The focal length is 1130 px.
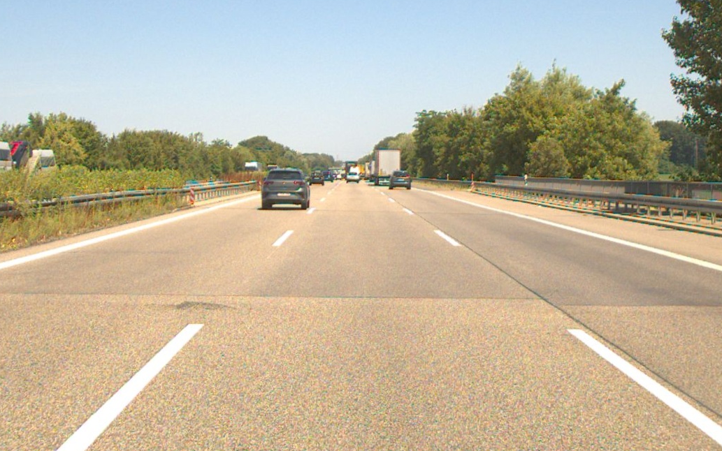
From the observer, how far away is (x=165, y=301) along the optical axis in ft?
43.9

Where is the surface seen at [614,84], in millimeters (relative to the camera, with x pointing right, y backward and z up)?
(17675, -78095, 9420)

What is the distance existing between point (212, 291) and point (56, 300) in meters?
2.08

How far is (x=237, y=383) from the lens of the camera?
8306 millimetres

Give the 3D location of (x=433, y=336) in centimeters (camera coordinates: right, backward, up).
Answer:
(68, -1068, -99)

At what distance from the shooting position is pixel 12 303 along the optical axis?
515 inches

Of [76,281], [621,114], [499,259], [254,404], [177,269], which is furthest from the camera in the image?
[621,114]

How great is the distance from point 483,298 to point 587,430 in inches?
282

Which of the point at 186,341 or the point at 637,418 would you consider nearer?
the point at 637,418

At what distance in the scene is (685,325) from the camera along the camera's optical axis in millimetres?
11609

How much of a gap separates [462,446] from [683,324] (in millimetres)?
5971

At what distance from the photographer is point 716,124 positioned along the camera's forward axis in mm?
38600

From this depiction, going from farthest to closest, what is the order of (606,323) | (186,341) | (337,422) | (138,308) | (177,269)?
(177,269)
(138,308)
(606,323)
(186,341)
(337,422)

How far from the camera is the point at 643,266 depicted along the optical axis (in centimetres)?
1880

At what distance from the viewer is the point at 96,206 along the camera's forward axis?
32262mm

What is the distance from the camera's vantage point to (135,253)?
21.4 meters

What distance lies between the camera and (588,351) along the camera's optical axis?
985 cm

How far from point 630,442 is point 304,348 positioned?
3.95m

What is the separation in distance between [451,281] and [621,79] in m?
65.0

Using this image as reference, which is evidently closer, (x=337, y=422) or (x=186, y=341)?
(x=337, y=422)

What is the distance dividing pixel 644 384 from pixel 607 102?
72.4 m

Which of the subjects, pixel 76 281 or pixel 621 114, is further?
pixel 621 114

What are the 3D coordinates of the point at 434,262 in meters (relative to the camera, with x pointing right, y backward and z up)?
(1.25, -19.16, -0.60)
